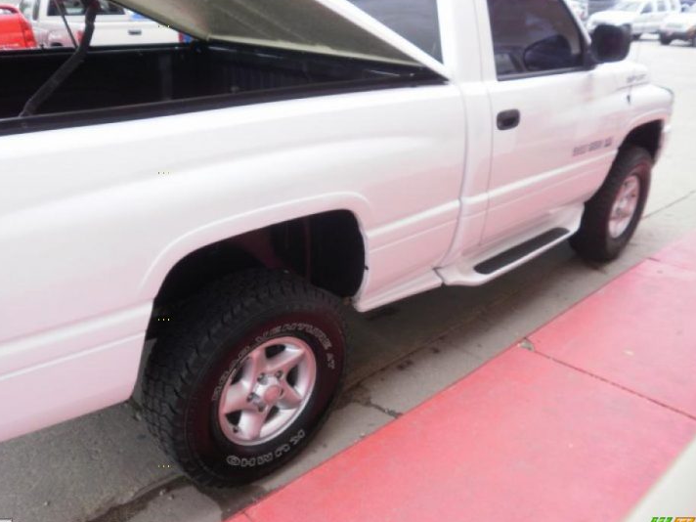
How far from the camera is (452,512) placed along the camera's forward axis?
2201 mm

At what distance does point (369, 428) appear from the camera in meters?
2.64

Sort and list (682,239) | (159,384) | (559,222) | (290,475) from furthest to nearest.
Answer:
(682,239) → (559,222) → (290,475) → (159,384)

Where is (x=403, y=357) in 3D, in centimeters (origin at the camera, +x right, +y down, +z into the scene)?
(28, 48, 316)

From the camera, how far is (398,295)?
2.66m

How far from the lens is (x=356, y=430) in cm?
263

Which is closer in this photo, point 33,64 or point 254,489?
point 254,489

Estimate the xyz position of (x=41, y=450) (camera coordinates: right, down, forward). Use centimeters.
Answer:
(-120, 74, 250)

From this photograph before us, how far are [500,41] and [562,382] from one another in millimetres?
1581

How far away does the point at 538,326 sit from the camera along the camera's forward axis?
3.49m

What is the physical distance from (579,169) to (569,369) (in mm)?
1039

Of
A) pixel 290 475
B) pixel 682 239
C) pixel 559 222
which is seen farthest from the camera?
pixel 682 239

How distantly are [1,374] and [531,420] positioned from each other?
2013 mm

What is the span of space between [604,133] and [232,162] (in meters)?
2.33

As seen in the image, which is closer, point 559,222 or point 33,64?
point 33,64

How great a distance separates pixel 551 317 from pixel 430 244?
1.33 metres

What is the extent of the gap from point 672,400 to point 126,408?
94.9 inches

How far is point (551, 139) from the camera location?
9.72 feet

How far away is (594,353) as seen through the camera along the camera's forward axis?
3.20 metres

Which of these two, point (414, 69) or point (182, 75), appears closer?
point (414, 69)

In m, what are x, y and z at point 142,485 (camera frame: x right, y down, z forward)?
(-0.76, 0.82, 2.33)

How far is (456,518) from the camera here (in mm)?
2180

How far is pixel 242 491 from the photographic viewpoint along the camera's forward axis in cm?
231
